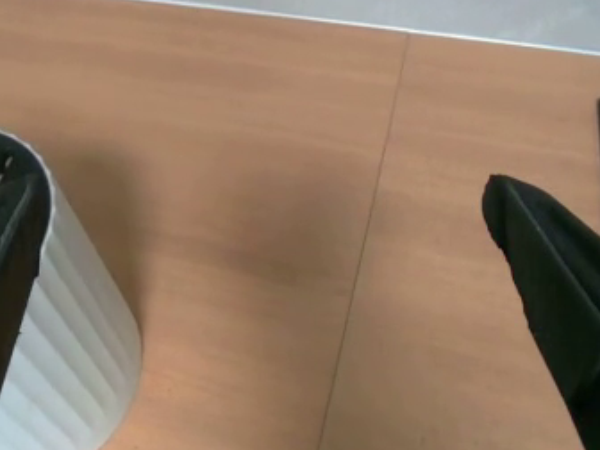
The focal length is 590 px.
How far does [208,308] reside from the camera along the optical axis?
484mm

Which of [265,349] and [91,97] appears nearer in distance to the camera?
[265,349]

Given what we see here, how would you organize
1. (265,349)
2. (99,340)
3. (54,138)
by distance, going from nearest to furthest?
(99,340) → (265,349) → (54,138)

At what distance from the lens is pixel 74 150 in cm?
58.5

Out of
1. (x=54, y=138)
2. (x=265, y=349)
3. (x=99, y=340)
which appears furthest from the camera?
(x=54, y=138)

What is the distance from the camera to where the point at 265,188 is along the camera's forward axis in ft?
1.835

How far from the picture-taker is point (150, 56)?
26.61 inches

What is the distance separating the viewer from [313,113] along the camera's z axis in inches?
24.39

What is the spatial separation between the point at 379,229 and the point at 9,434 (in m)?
0.339

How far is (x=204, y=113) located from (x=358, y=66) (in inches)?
7.20

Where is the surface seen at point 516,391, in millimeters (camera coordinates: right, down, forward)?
(155, 121, 451)

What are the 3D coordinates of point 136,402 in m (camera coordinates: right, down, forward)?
(-0.124, 0.135, 0.435)

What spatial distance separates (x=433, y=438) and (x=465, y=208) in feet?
0.692

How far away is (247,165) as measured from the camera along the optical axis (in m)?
0.576

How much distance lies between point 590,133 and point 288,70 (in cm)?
31.2

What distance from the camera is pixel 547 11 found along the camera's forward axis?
0.645 meters

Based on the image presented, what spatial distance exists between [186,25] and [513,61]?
38.3 centimetres

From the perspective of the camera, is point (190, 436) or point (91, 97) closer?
point (190, 436)

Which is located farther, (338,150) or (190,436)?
(338,150)

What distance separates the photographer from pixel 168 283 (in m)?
0.496

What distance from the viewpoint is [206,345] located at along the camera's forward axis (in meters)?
0.465

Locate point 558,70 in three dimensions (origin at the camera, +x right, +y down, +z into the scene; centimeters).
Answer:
(27.4, -16.7, 66.0)

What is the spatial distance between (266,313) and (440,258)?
15.6 centimetres
